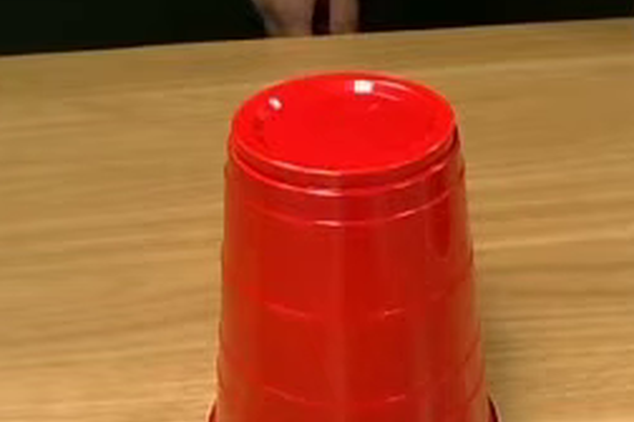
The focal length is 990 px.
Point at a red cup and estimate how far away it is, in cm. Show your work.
Pixel: (350, 420)
Edge pixels: (223, 324), (475, 290)
Size in pixels = √((475 - 223)² + (324 - 290)²) = 254 px
Physical size ≈ 6.7 cm
Depth = focal length × physical size / size in pixels = 990 × 6.7 / 254 = 26.1 cm
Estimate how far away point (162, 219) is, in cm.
44.3
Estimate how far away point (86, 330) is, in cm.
37.6
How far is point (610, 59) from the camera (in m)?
0.571
